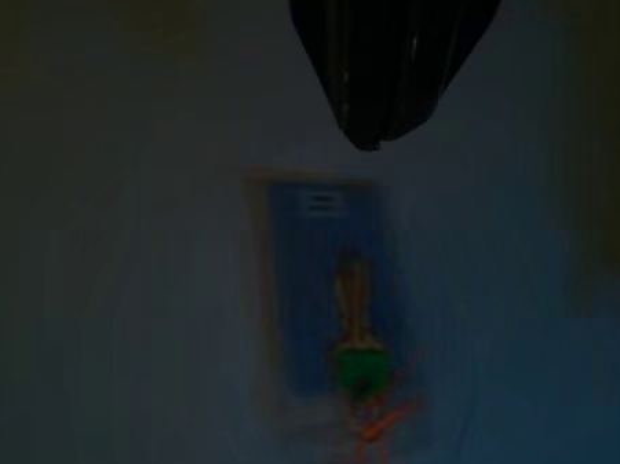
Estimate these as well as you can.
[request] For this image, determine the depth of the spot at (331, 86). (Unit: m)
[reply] Maybe 0.085 m.
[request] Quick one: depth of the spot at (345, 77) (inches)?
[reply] Roughly 3.2 in from the viewpoint.
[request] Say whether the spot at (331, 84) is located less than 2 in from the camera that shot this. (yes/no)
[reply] No.
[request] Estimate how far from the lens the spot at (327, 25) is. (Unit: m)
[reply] Depth: 0.076 m.
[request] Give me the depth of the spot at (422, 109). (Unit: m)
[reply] That's 0.089 m.
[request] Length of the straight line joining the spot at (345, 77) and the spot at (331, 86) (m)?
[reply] About 0.004 m apart.
